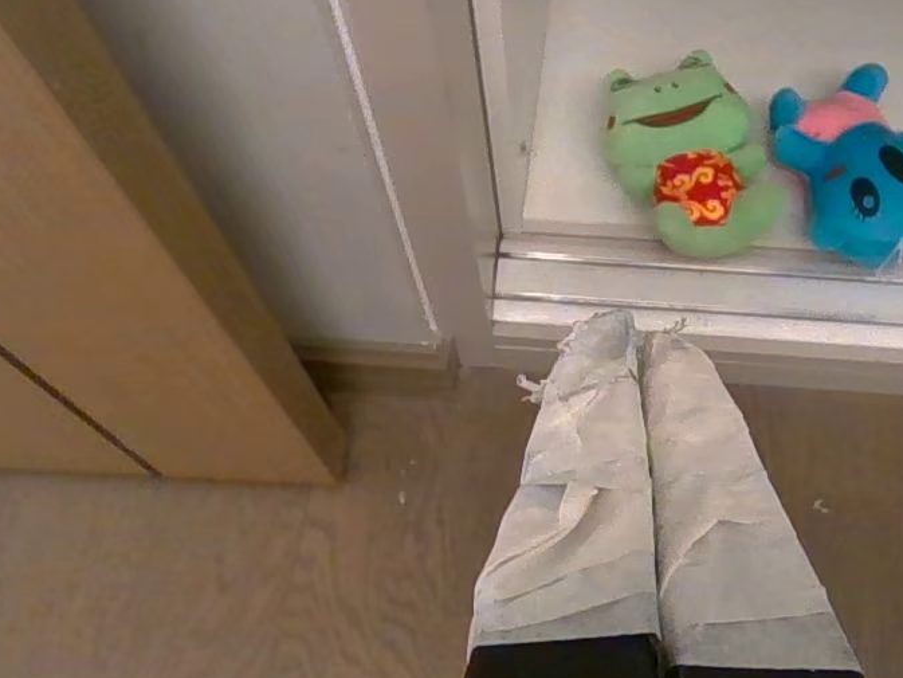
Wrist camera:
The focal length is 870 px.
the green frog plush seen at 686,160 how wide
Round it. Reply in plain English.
In reality, the green frog plush seen at 686,160 is 12 cm wide.
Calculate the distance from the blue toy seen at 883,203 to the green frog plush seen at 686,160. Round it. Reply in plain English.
distance from the blue toy seen at 883,203 to the green frog plush seen at 686,160 is roughly 16 cm
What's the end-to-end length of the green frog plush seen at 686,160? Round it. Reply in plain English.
Measured along its longest side, the green frog plush seen at 686,160 is about 17 cm.
